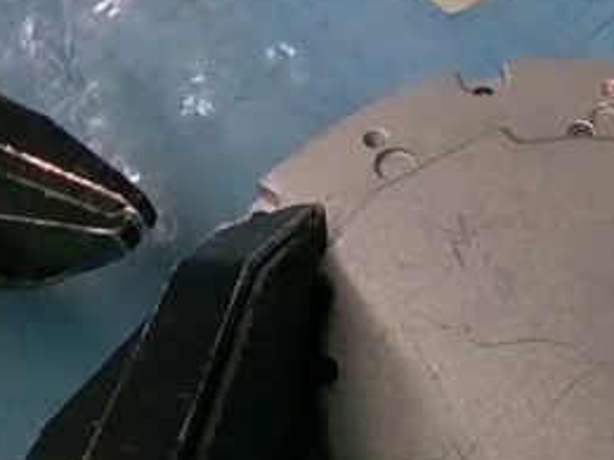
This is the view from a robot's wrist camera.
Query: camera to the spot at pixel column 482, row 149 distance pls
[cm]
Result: 10.3 cm
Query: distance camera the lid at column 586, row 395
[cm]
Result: 8.4 cm
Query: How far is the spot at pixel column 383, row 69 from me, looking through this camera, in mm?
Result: 182 mm
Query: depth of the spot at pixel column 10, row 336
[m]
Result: 0.186 m
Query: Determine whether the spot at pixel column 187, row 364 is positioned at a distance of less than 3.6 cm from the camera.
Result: No
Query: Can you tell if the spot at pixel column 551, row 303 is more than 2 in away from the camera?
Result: Yes
